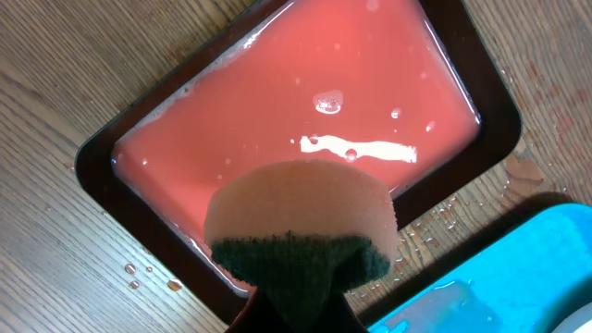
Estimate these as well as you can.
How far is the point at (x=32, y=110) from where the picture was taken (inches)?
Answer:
About 8.8 in.
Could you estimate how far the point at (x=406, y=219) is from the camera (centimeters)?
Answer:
23.1 cm from the camera.
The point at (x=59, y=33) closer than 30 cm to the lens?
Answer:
Yes.
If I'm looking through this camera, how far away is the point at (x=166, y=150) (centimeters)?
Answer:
Close to 23.0 cm.
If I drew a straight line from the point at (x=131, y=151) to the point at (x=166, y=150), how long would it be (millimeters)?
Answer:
~26 mm
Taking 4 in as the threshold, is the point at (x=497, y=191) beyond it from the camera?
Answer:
Yes.
